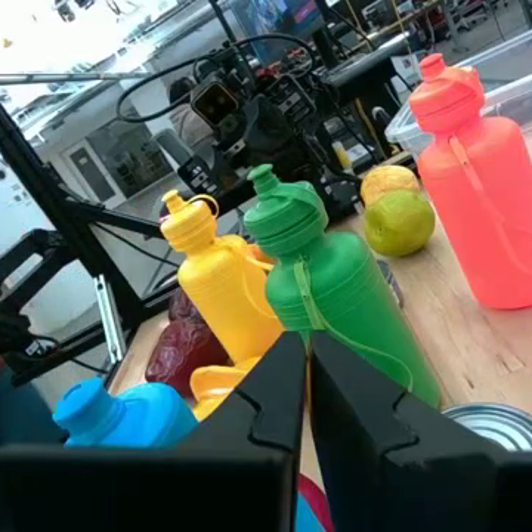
1. If a cord tied at the lens exactly reached the cap at (285, 220), would it be too short for the blue bottle at (142, 418)?
A) no B) yes
A
2. A robot ignoring depth compares the image sizes of the cap at (285, 220) and the blue bottle at (142, 418). Would it underestimate or overestimate the true size of the cap at (285, 220) relative to the blue bottle at (142, 418)?
A) underestimate B) overestimate
A
3. If the blue bottle at (142, 418) and the cap at (285, 220) swapped places, which one would move rightward in the picture, the blue bottle at (142, 418) or the cap at (285, 220)?
A) the blue bottle B) the cap
A
